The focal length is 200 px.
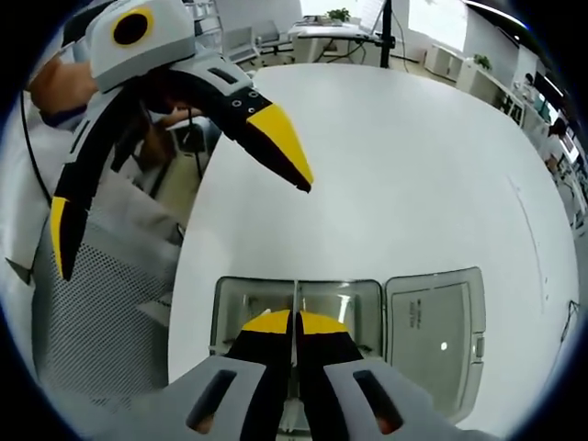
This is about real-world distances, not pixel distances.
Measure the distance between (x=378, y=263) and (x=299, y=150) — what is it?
13.1cm

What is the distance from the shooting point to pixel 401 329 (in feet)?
0.38

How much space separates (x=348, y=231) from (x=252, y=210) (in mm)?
105

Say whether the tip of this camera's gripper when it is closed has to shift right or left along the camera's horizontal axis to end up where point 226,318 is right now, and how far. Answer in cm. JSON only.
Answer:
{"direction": "left", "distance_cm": 5.6}

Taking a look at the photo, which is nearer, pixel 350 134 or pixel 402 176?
pixel 402 176

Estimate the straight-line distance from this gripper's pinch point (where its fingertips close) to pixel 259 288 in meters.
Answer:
0.03

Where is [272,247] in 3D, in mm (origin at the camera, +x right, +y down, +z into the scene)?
(-22, 23, 188)

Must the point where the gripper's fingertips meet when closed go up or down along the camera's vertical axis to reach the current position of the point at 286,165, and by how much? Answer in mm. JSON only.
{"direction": "up", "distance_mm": 92}

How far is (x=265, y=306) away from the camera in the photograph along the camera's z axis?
16.0 centimetres

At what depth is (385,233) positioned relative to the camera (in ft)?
0.60

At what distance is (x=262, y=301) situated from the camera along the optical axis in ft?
0.53

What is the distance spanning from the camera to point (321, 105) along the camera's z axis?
1.001 ft

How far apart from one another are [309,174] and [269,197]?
126 mm

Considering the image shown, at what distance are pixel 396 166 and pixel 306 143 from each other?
12.7 cm

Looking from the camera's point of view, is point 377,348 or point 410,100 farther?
point 410,100

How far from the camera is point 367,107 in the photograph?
0.29 metres

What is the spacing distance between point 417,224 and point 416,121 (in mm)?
230

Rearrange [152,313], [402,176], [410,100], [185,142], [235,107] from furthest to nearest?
1. [185,142]
2. [410,100]
3. [402,176]
4. [152,313]
5. [235,107]

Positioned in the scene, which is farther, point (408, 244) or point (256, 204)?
point (256, 204)

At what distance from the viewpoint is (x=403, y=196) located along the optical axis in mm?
201

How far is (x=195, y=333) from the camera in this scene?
15.2cm

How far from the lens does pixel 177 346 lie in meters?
0.14

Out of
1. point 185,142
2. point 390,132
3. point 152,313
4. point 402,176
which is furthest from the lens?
point 185,142

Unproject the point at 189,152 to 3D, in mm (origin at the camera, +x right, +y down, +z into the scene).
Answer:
(-606, -413, 950)

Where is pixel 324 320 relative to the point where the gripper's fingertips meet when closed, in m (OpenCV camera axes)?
(0.012, -0.011, -0.031)

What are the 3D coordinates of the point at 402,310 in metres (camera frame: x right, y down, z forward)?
(0.082, 0.065, 0.121)

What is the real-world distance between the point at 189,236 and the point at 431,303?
0.835 ft
